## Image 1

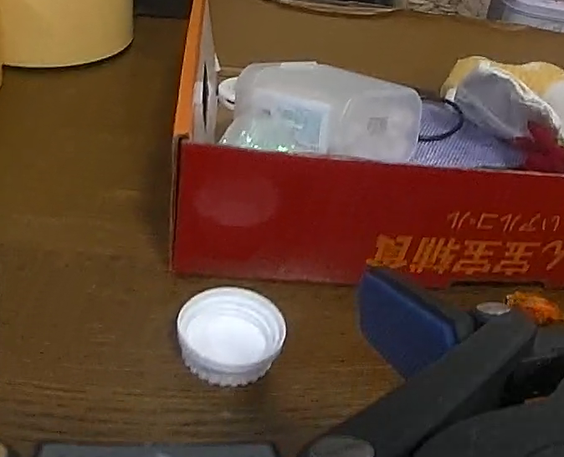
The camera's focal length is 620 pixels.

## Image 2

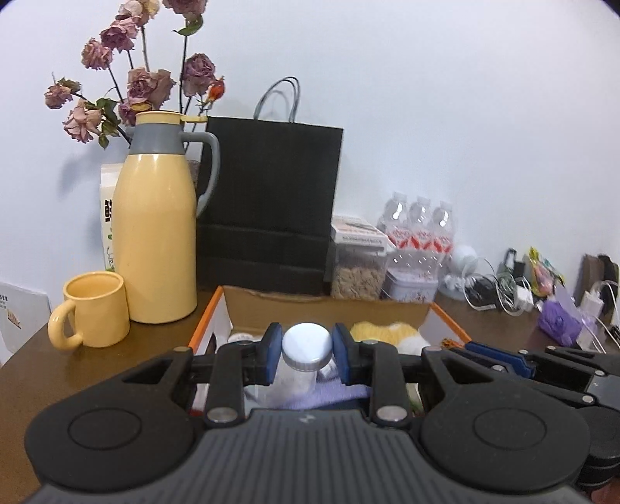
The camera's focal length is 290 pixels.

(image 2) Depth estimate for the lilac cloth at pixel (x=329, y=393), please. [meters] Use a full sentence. The depth at the lilac cloth at pixel (x=329, y=393) is 0.268 metres.
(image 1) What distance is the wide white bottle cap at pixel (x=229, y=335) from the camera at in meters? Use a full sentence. The estimated depth of the wide white bottle cap at pixel (x=229, y=335) from the camera is 0.238 metres.
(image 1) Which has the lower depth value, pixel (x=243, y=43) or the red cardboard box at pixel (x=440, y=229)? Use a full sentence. Between pixel (x=243, y=43) and the red cardboard box at pixel (x=440, y=229), the one closer to the camera is the red cardboard box at pixel (x=440, y=229).
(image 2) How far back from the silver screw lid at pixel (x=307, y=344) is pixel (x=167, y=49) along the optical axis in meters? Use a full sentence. Measured from the camera, pixel (x=167, y=49) sits behind the silver screw lid at pixel (x=307, y=344) by 0.345 metres.
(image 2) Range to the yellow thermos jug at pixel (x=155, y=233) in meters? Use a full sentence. The camera is separated from the yellow thermos jug at pixel (x=155, y=233) by 0.362 metres.
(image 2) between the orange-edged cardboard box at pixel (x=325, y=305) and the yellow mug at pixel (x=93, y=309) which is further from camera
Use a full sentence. Of the orange-edged cardboard box at pixel (x=325, y=305) and the yellow mug at pixel (x=93, y=309), the one sitting further away is the orange-edged cardboard box.
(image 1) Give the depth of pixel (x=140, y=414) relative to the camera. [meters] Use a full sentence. Pixel (x=140, y=414) lies at roughly 0.219 metres from the camera.
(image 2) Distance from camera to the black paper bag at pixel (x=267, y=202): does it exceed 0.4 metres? Yes
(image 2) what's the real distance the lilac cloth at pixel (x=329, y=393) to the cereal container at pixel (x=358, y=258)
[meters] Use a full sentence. The actual distance between the lilac cloth at pixel (x=329, y=393) and the cereal container at pixel (x=358, y=258) is close to 0.312 metres.
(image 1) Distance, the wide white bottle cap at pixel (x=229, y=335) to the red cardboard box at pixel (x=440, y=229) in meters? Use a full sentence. Measured in 3D, the distance from the wide white bottle cap at pixel (x=229, y=335) to the red cardboard box at pixel (x=440, y=229) is 0.104 metres.
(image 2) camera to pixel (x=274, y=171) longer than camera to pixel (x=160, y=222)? Yes
